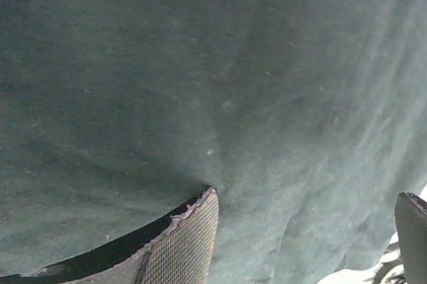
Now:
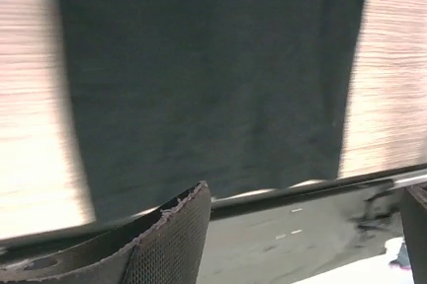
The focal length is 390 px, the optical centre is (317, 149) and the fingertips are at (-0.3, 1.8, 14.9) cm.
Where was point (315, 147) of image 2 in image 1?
[362, 235]
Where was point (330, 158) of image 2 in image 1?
[378, 245]
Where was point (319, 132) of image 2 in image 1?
[374, 215]
